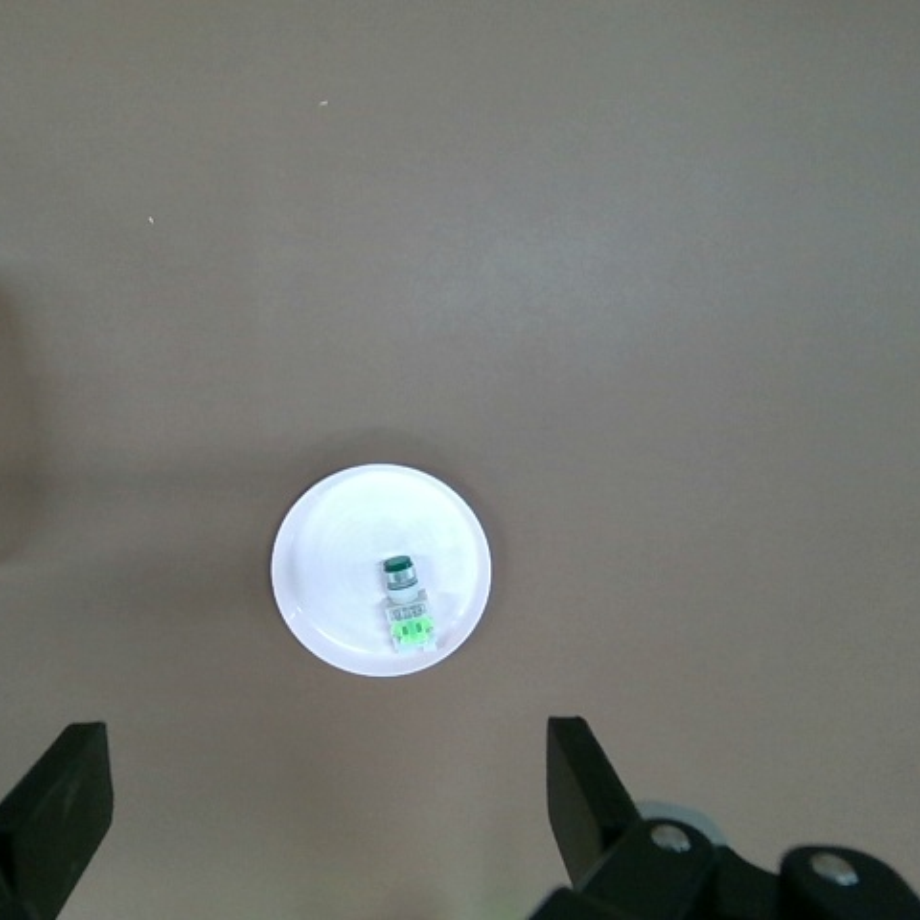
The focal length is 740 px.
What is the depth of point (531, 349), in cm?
61.1
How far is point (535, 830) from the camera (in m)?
0.676
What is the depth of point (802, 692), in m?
0.648
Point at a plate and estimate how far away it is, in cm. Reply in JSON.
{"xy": [376, 512], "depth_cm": 62.9}
